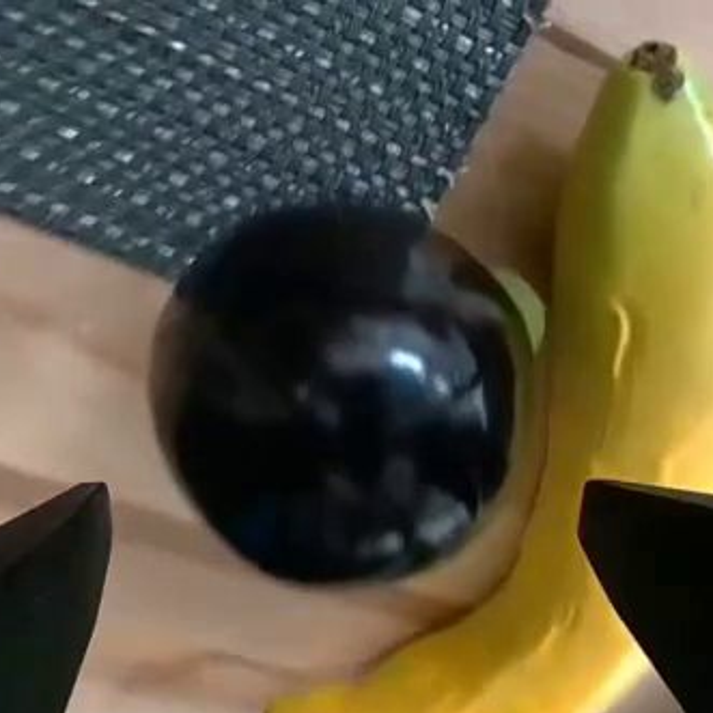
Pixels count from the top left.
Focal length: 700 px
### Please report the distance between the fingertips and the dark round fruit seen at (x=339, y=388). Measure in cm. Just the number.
2.4

